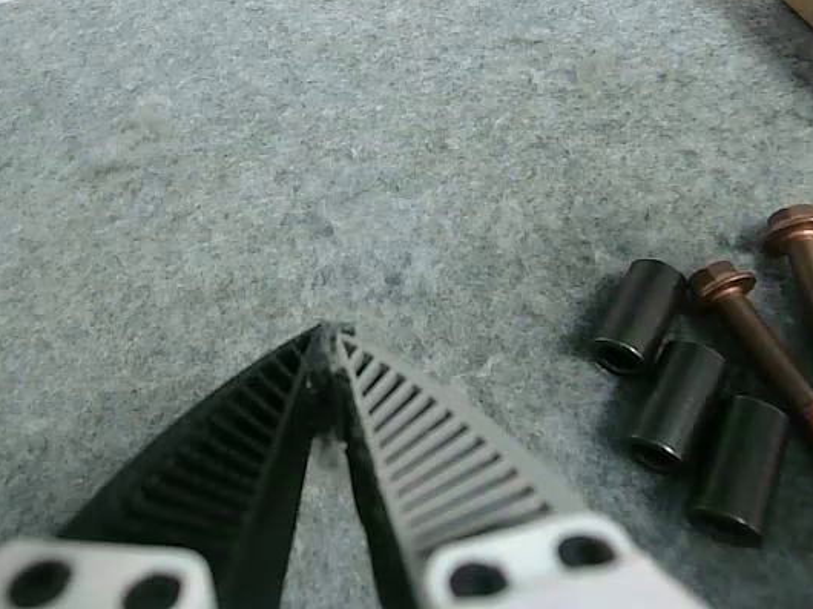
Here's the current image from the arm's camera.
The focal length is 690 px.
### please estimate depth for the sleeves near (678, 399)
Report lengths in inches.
7.4 inches.

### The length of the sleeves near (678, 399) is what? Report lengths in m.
0.036 meters.

